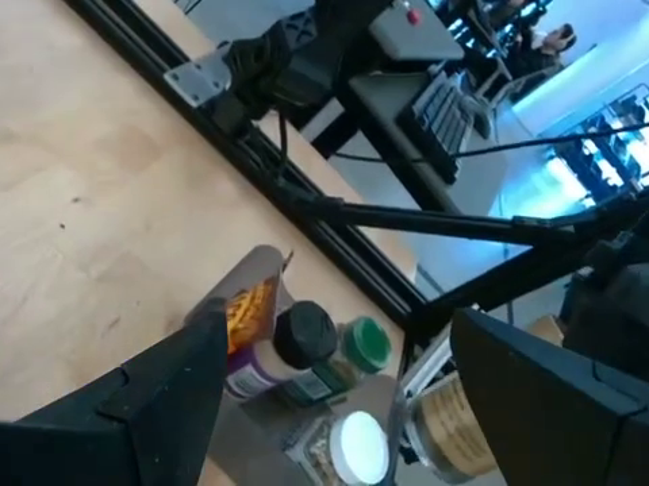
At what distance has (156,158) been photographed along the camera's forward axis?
0.443m

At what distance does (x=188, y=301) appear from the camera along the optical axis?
0.384 metres

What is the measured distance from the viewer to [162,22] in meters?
0.566

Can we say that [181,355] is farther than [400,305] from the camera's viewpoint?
No

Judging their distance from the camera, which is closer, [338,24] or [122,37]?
[338,24]

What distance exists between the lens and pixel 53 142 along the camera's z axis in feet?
1.201

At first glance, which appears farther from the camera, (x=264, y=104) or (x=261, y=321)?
(x=264, y=104)

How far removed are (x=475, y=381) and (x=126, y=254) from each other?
1.098 feet

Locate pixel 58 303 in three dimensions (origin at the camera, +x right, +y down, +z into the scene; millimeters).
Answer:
(-193, 44, 303)

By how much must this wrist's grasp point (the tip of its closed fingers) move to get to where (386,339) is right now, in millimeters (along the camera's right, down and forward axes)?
(46, 57, 245)

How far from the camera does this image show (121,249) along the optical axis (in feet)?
1.186

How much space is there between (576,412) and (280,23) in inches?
17.97

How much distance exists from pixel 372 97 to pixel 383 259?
323 millimetres

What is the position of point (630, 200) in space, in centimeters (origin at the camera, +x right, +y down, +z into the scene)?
(29.5, -4.1, 44.0)

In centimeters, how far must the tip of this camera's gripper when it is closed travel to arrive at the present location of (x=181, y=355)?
4.3

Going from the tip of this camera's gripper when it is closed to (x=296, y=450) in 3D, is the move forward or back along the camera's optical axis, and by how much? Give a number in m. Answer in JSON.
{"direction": "forward", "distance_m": 0.182}

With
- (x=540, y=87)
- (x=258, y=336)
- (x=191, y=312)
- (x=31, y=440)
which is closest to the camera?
(x=31, y=440)

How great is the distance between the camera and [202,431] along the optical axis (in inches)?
3.38

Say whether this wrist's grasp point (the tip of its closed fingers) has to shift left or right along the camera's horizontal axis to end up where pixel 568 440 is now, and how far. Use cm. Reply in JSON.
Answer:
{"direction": "right", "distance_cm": 3.5}

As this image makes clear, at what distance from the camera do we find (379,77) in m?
0.851

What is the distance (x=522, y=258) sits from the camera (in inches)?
19.88

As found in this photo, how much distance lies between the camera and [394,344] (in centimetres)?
57.1

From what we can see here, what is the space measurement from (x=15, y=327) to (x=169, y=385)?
276mm

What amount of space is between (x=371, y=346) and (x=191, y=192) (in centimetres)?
24.9

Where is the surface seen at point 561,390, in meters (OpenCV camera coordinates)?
(0.037, 0.023, 0.070)

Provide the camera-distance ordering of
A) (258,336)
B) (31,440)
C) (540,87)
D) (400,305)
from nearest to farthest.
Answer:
1. (31,440)
2. (258,336)
3. (400,305)
4. (540,87)
